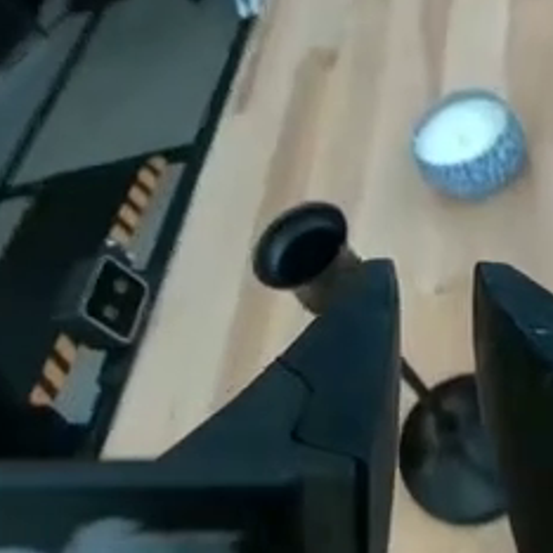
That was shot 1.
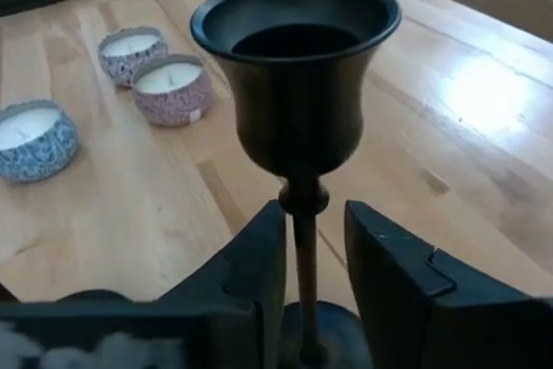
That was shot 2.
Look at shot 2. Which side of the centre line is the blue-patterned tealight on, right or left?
left
